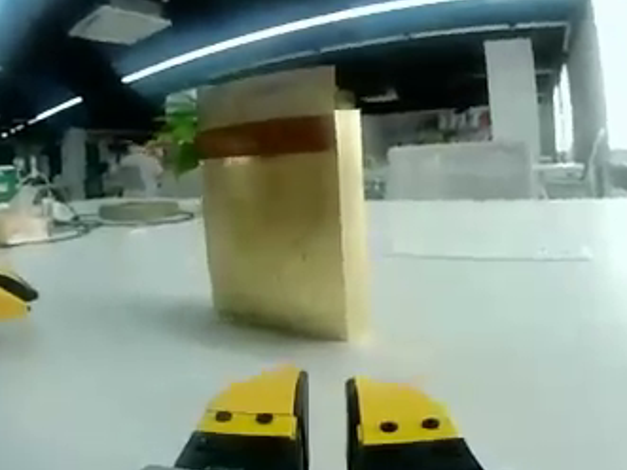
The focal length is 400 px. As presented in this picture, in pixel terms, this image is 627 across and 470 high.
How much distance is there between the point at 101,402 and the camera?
0.599ft

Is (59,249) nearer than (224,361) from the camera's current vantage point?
No

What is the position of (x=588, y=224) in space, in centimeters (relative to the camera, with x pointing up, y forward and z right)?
(0.3, 54.9, 44.6)

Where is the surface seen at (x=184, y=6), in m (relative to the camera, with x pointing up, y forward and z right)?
(2.389, 3.658, -1.433)

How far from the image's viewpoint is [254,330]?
29.2 cm

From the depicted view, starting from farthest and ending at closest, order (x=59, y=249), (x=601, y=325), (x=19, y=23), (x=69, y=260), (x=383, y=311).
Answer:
(x=19, y=23) → (x=59, y=249) → (x=69, y=260) → (x=383, y=311) → (x=601, y=325)

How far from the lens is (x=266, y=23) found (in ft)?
13.812

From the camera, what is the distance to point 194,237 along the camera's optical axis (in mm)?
706

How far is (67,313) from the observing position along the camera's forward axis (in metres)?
0.310

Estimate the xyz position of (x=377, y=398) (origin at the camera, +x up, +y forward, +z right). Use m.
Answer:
(-0.040, 0.092, 0.015)

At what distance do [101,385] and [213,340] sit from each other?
0.092 metres

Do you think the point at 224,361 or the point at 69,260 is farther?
the point at 69,260

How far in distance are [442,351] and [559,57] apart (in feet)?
19.996

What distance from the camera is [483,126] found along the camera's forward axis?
197.63 inches

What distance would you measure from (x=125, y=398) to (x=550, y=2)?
528.0 cm

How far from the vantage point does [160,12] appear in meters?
3.499

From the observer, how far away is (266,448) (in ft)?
0.254

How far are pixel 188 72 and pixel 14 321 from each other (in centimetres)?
537.2

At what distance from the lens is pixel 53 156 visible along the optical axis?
5.058m

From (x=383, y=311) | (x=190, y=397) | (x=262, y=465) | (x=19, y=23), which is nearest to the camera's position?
(x=262, y=465)

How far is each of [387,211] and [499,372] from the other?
2.430ft

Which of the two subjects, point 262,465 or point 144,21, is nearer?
point 262,465

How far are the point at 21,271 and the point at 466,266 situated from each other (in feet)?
1.844
